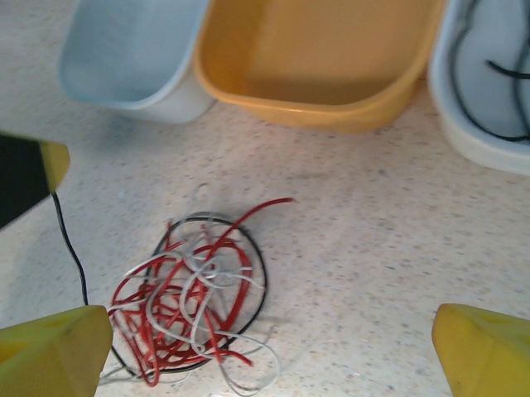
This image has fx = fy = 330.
to point at the white plastic bin at pixel (126, 62) how must the gripper move in left right and up down
A rough figure will do. Spell it out. sixteen centimetres left / five centimetres up
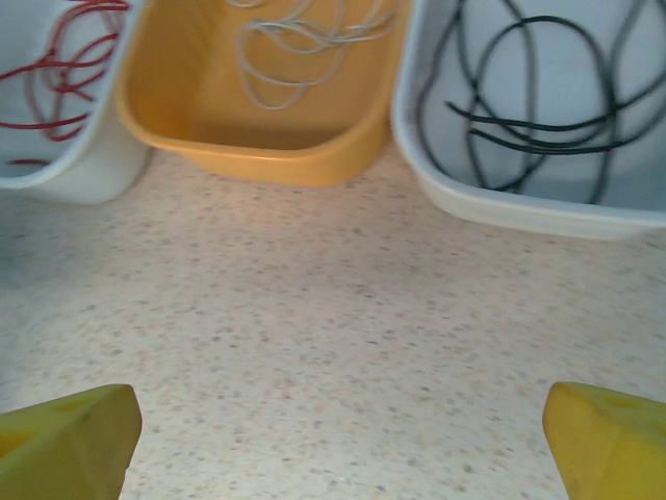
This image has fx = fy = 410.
to point at the white plastic tray at pixel (641, 158) how must the gripper move in left right and up down
A rough figure will do. Spell it out. seventeen centimetres right / two centimetres up
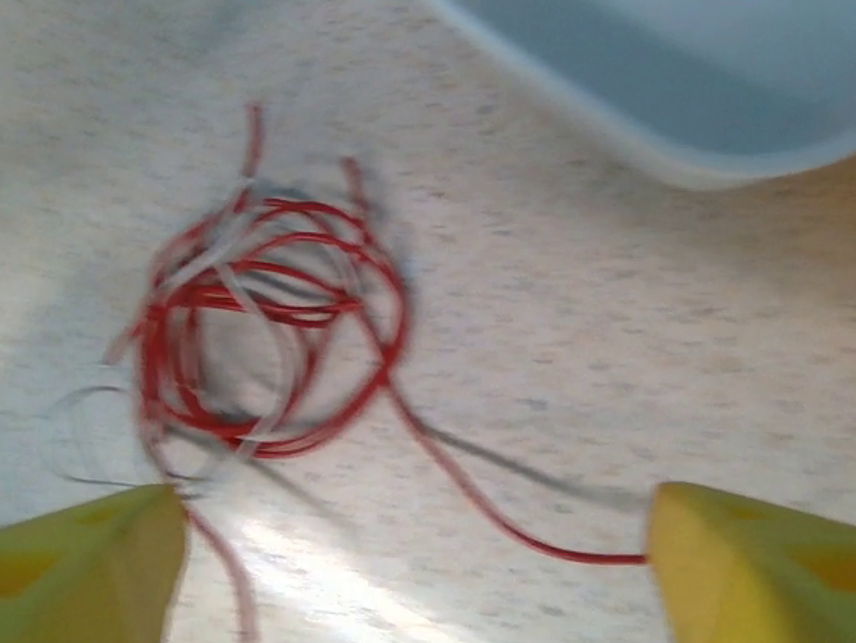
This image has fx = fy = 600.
to point at the white tray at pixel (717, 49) how must the gripper move in left right and up down
A rough figure will do. Spell it out. eleven centimetres right / six centimetres up
